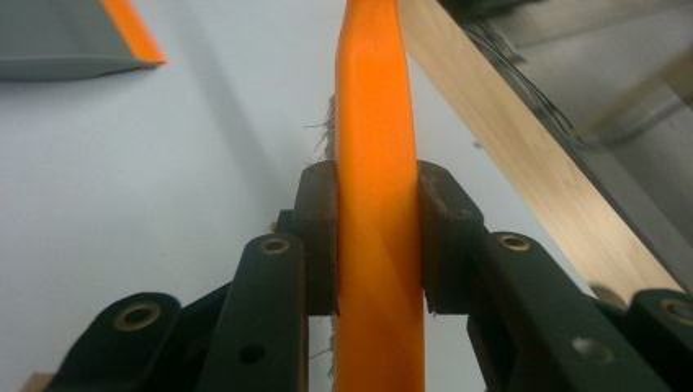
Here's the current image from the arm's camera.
Is the point at (620,298) more in the foreground than the point at (236,373)?
Options: Yes | No
No
Taking the point at (481,330) as the closer one, how much farther is the point at (62,195)?
Options: 0.23 m | 0.11 m
0.11 m
What depth would a depth sensor at the camera report for the point at (218,36)?
Options: 0.25 m | 0.12 m | 0.05 m | 0.54 m
0.25 m
is the point at (605,38) further away than 2.6 m from cam
Options: Yes | No
No
The point at (218,36) to the point at (236,373), how far?
Options: 0.39 m | 0.26 m
0.26 m
